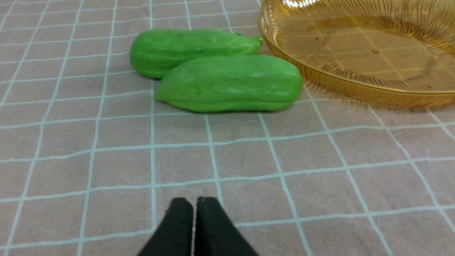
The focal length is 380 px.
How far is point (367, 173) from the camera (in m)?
0.281
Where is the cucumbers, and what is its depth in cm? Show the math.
Position in the image: (192, 49)
Endpoints: (129, 53), (256, 53)
Size in pixels = 256 - 129 = 127 px
Real size: about 12.2 cm
Depth = focal length * real size / size in pixels = 380 * 12.2 / 127 = 36.5 cm
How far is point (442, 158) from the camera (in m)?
0.288
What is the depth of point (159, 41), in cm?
36.1
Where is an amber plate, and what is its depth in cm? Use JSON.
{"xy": [336, 81], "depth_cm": 31.8}
